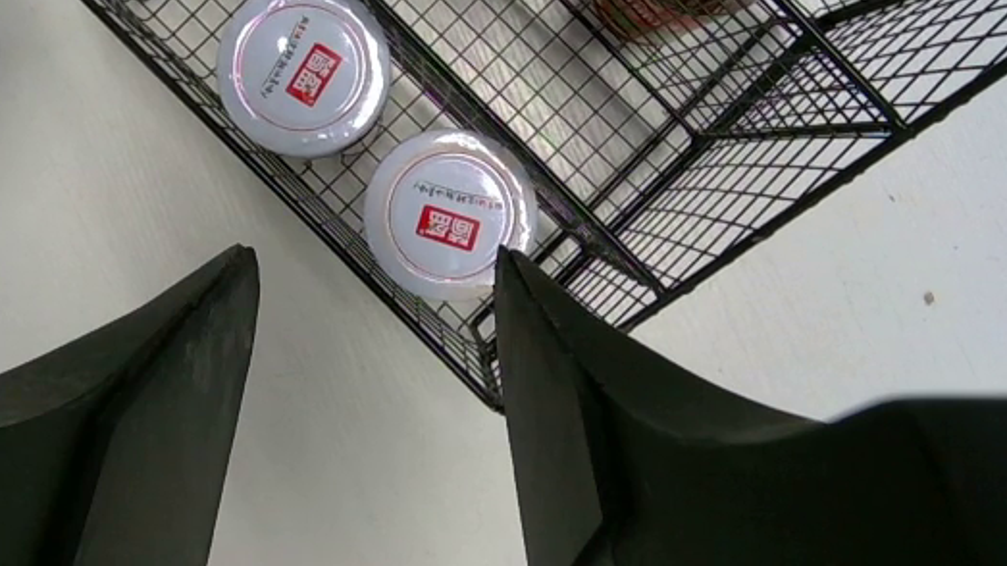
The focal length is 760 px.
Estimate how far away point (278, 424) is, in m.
0.40
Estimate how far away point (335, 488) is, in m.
0.40
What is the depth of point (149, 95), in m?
0.40
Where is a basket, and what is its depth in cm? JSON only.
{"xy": [665, 164], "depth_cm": 38.7}
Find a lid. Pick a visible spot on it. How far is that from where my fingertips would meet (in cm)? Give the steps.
Where the fingertips would meet: at (374, 265), depth ≈ 14.9 cm
Lid: at (301, 52), depth ≈ 26.1 cm
Ahead = object depth - fingertip depth = 26.1 - 14.9 = 11.2 cm
Right of the fingertips ≈ -3.0 cm
Down from the fingertips ≈ -6.1 cm
Straight-line distance = √(ahead² + right² + down²) = √(11.2² + (-3.0)² + (-6.1)²) = 13.1 cm
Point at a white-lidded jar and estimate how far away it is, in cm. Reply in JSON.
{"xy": [451, 199], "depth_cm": 26.2}
